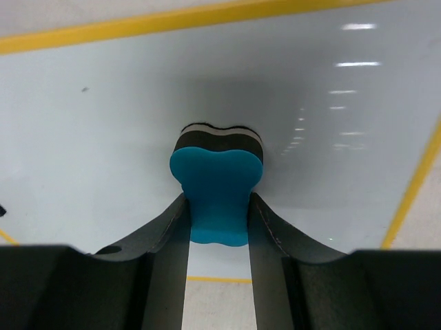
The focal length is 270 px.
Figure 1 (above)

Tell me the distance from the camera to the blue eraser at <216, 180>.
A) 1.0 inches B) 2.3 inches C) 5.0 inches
C
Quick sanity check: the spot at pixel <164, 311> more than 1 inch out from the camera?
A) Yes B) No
A
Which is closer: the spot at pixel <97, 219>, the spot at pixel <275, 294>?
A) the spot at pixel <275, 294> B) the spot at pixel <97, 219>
A
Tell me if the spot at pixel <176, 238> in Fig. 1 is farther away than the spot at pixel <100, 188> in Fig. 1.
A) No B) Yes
A
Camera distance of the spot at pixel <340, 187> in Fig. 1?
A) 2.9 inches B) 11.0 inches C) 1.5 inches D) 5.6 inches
D
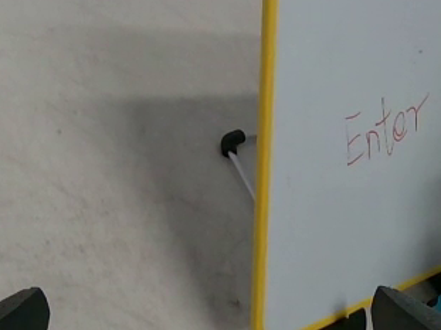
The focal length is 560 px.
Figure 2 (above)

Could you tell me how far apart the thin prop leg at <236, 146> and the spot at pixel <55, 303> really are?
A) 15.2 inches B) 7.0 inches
B
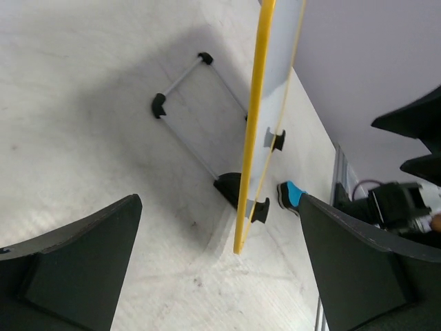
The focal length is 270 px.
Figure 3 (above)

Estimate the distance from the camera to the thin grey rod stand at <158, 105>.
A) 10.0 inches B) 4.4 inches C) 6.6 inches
A
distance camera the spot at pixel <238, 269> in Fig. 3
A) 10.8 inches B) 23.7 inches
A
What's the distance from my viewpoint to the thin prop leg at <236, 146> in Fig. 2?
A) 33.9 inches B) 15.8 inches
B
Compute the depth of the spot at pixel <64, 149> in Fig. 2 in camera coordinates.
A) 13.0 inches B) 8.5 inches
A
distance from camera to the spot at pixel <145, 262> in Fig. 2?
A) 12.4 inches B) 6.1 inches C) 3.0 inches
A
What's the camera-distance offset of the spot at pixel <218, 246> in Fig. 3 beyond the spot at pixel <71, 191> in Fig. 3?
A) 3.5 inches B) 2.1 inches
A
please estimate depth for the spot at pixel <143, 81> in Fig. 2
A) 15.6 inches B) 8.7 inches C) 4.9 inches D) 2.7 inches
A
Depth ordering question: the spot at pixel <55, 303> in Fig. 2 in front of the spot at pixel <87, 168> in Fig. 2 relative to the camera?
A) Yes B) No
A
